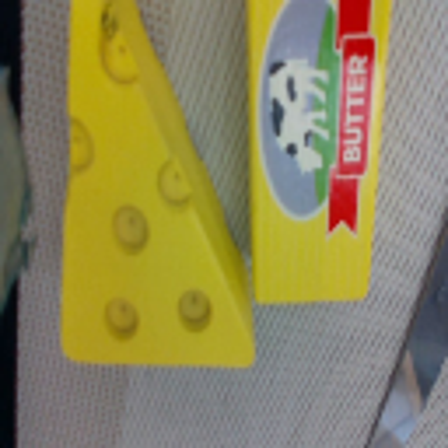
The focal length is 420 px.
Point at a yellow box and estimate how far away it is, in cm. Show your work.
Pixel: (316, 68)
Endpoints: (253, 152), (379, 152)
Span in the image = 379 - 253 = 126 px
Actual span ≈ 3.3 cm
Distance = focal length · actual span / span in the image = 420 · 3.3 / 126 = 11.0 cm
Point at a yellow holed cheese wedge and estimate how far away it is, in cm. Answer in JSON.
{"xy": [155, 274], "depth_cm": 11.0}
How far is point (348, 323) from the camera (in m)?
0.146
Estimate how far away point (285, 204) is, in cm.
11.2
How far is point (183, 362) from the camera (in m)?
0.117
